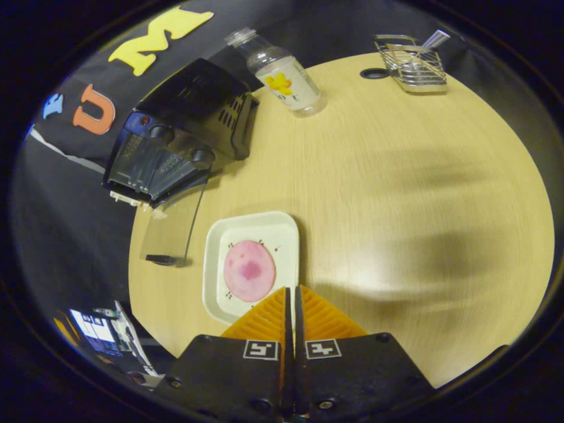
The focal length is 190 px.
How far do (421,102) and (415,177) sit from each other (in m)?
0.139

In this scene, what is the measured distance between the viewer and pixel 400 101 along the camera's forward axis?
177 mm

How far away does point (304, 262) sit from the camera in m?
0.189

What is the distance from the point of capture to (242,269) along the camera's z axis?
0.210 m

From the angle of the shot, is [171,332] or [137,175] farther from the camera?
[137,175]

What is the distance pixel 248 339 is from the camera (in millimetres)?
75

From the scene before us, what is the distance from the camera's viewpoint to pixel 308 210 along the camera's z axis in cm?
20.7

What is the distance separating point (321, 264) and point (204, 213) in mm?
242

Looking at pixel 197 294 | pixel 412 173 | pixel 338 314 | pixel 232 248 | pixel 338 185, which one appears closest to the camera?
pixel 338 314

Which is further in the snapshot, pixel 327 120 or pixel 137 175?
pixel 137 175

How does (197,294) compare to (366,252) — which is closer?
(366,252)

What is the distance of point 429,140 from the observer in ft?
0.477

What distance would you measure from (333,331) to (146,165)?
0.578 m

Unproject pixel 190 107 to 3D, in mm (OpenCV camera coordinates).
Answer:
(-134, -170, 212)

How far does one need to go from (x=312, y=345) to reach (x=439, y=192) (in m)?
0.172

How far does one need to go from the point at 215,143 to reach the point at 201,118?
0.051 meters

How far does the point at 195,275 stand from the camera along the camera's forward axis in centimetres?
28.9

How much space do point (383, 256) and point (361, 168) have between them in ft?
0.346

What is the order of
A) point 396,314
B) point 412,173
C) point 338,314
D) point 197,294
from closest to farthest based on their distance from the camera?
point 338,314
point 396,314
point 412,173
point 197,294

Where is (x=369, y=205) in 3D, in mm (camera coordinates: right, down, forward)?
(84, -7, 169)

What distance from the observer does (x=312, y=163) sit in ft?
0.737

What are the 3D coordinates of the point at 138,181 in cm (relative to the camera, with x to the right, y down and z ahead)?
(-39.0, -9.4, 39.9)

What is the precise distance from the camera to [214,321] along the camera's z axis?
0.233 m
